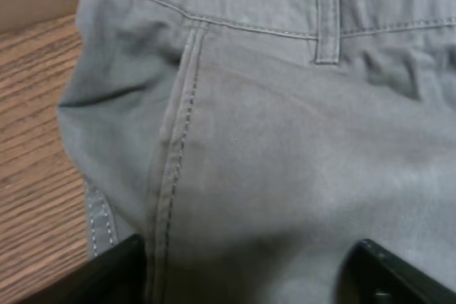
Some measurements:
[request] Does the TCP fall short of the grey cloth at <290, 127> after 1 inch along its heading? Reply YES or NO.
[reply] YES
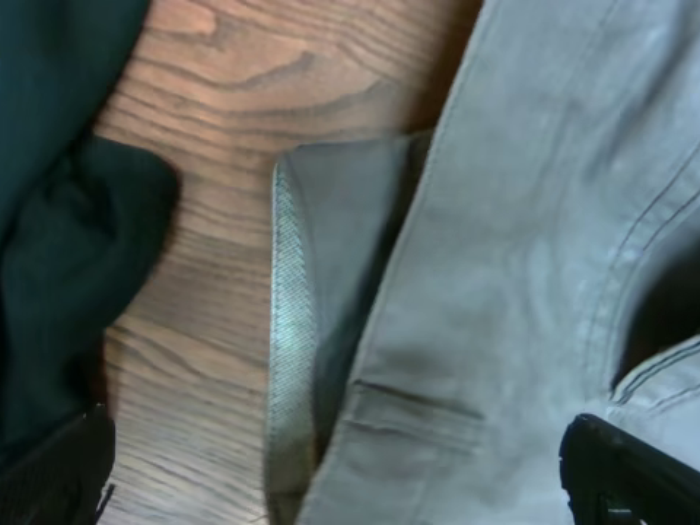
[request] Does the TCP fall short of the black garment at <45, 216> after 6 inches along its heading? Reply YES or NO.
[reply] NO
